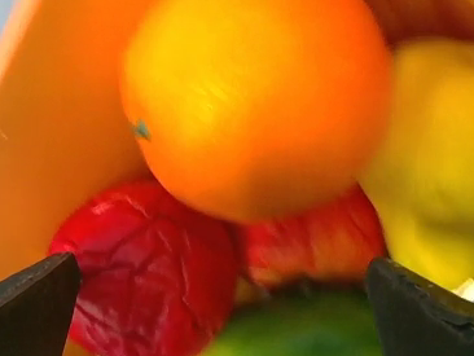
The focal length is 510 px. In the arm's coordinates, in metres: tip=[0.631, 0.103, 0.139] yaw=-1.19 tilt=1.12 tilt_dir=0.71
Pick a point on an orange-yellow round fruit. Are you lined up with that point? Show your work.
Orange-yellow round fruit: pixel (255, 75)
Spot straight below the gripper: (279, 272)
Offset right in the picture ≈ 0.026 m (measured parallel to the ground, though from here the point appears left of the landing spot)
Offset up in the picture ≈ 0.044 m
Picture right, in the arm's axes = (cos(yaw), sin(yaw)) = (cos(-1.19), sin(-1.19)) = (0.372, -0.928)
Picture up, in the arm's axes = (-sin(yaw), cos(yaw)) = (0.928, 0.372)
Move = offset right × picture right + offset up × picture up = 0.026 × (0.372, -0.928) + 0.044 × (0.928, 0.372) = (0.051, -0.008) m
Goal = tip + move = (0.631, 0.103) + (0.051, -0.008) = (0.682, 0.095) m
Distance to move = √(0.051² + (-0.008)²) = 0.052 m
Lined up (within 0.02 m)? 0.052 ≥ 0.02, so no
